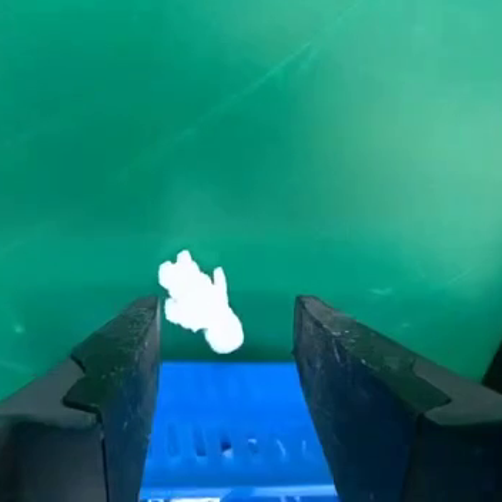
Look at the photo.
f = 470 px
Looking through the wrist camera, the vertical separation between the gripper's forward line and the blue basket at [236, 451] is 38 mm down.
